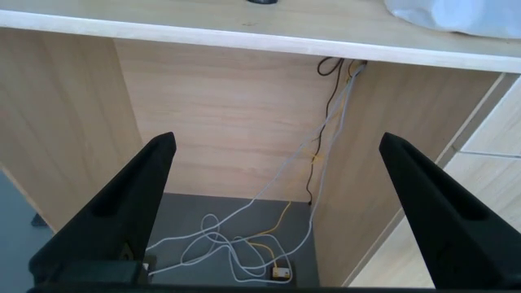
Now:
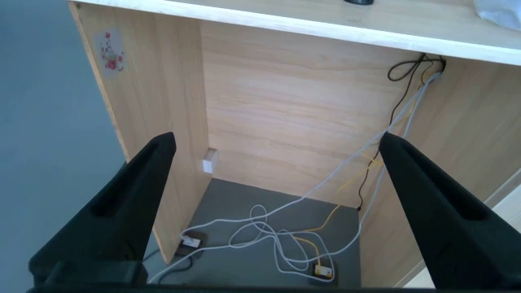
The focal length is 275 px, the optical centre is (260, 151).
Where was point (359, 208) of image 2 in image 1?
[310, 203]
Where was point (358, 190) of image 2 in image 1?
[306, 185]
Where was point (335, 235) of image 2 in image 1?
[290, 234]
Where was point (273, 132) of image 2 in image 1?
[213, 138]
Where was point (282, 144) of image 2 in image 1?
[225, 149]
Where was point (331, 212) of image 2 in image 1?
[284, 210]
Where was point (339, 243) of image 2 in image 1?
[294, 241]
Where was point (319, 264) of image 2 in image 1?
[276, 267]
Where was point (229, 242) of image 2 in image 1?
[181, 260]
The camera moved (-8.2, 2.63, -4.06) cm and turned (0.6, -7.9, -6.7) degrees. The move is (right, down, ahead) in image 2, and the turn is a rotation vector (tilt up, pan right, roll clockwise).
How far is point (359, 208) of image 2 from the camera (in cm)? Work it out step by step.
Match in image 1: (310, 203)
Lens distortion: small
Without the rotation = (310, 203) rotated by (-0.6, 7.9, 6.7) degrees = (344, 216)
Shift in x = 344 - 359 = -15 px
Pixels from centre = 344 - 260 = 84 px
Depth = (focal length * move right - pixels from centre * move ahead) / shift = (275 * (-8.2) - 84 * (-4.06)) / (-15) = (-2255 - (-341.04)) / (-15) = -1913.96 / (-15) = 127.6 cm
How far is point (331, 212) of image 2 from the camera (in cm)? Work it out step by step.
Match in image 1: (284, 210)
Lens distortion: small
Without the rotation = (284, 210) rotated by (-0.6, 7.9, 6.7) degrees = (315, 219)
Shift in x = 315 - 331 = -16 px
Pixels from centre = 315 - 260 = 55 px
Depth = (focal length * move right - pixels from centre * move ahead) / shift = (275 * (-8.2) - 55 * (-4.06)) / (-16) = (-2255 - (-223.3)) / (-16) = -2031.7 / (-16) = 127.0 cm
